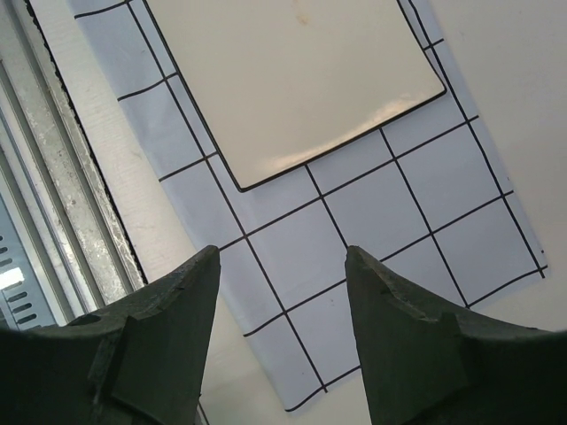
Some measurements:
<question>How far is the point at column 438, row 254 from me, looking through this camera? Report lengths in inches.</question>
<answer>approximately 13.6 inches</answer>
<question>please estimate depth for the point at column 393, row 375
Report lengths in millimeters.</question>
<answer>approximately 86 millimeters</answer>
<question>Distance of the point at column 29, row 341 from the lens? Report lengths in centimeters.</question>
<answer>approximately 4.1 centimeters</answer>
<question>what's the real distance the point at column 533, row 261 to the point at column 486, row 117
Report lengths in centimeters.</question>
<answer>approximately 15.6 centimeters</answer>
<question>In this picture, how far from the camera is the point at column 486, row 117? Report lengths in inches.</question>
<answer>approximately 13.7 inches</answer>
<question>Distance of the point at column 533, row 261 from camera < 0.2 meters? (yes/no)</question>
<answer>no</answer>
